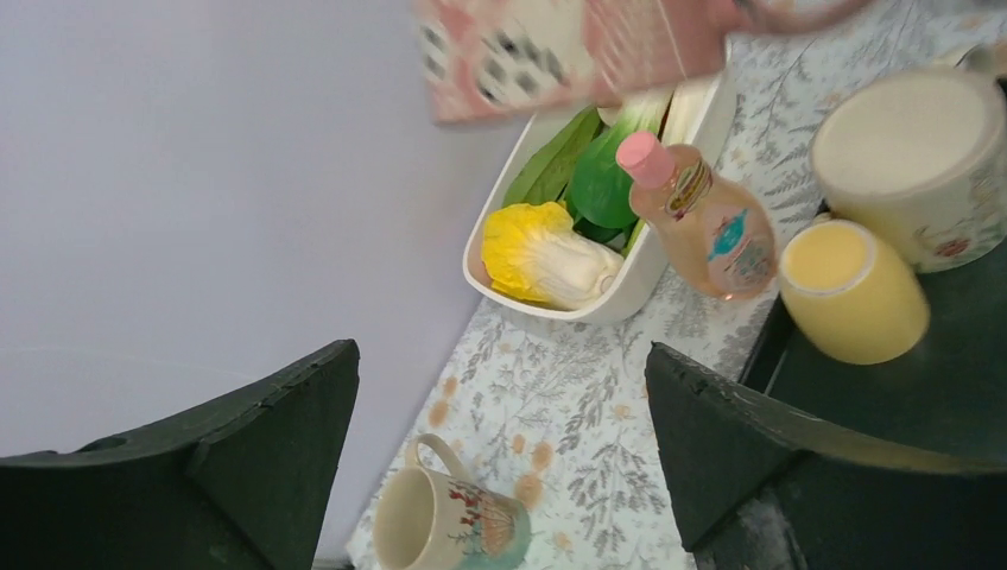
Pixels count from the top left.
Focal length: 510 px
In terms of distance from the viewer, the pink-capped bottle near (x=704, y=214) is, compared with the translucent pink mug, farther.
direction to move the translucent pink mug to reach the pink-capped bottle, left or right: right
